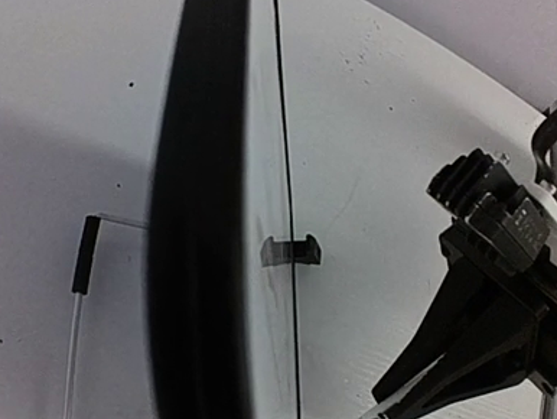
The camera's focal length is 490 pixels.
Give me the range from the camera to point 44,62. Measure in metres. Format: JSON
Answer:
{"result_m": 0.401}
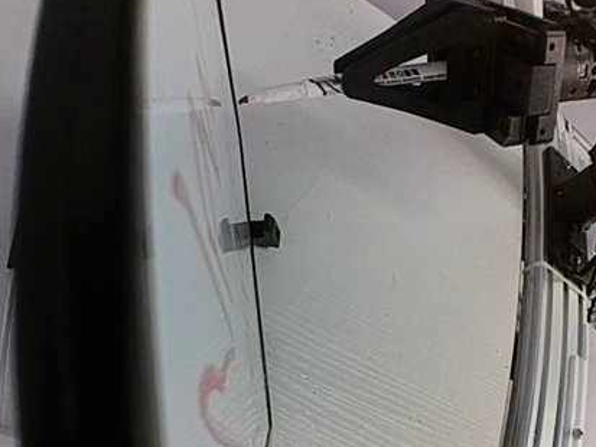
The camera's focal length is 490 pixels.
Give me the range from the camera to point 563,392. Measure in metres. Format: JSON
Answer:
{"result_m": 0.415}
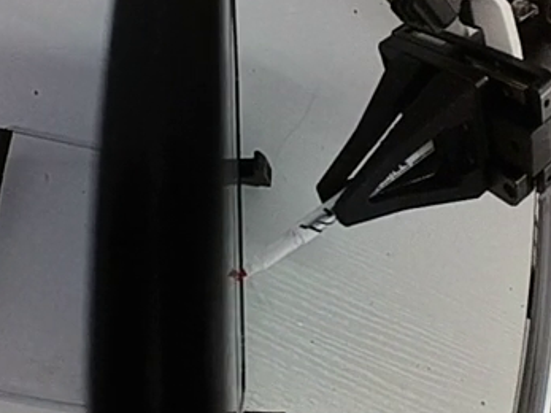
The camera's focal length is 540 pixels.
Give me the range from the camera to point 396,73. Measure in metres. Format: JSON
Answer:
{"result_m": 0.250}
